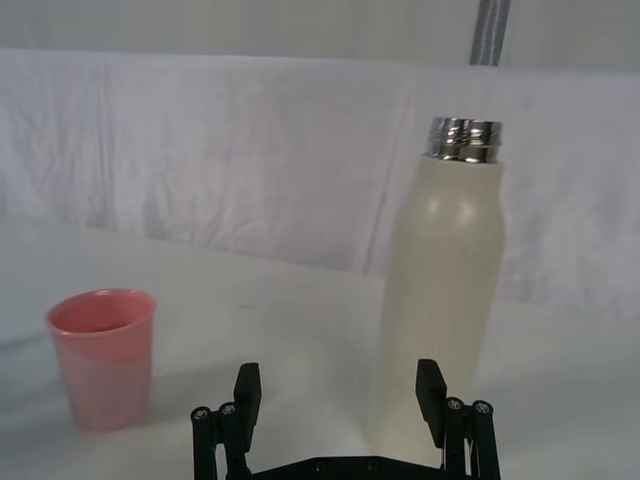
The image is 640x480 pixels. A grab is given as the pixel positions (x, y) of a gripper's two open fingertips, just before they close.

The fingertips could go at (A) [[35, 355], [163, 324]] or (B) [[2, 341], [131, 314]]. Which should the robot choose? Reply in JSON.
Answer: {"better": "A", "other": "slips"}

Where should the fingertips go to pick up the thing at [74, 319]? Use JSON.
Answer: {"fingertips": [[31, 361], [173, 333]]}

